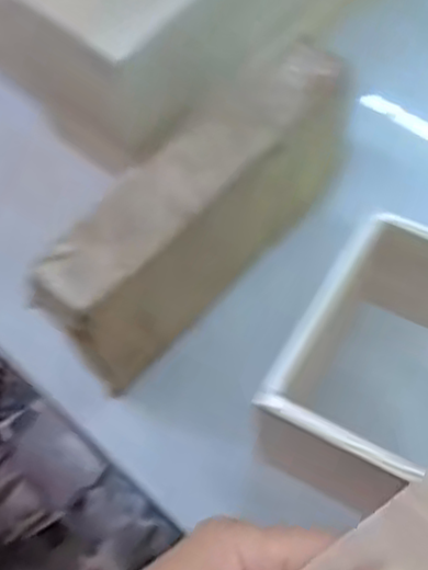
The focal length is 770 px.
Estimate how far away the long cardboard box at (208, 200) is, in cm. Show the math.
Edge pixels: (69, 337), (346, 65)
Physical span: about 21.5 cm
Span in pixels = sqrt((346 - 69)^2 + (337 - 65)^2) = 388 px
Depth = focal length * physical span / span in pixels = 770 * 21.5 / 388 = 42.7 cm
